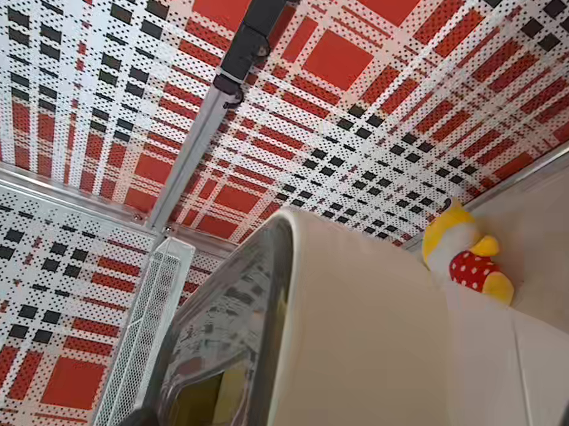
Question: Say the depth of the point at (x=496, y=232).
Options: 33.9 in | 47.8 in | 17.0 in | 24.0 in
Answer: 24.0 in

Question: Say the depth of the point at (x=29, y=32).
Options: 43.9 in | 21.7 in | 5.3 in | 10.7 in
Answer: 21.7 in

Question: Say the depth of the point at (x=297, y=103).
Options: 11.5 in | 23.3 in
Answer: 23.3 in

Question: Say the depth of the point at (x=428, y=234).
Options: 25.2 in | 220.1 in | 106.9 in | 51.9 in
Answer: 25.2 in

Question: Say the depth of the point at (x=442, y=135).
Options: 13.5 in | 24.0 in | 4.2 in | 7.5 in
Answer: 24.0 in

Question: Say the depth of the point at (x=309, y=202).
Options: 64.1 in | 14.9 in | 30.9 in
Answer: 30.9 in

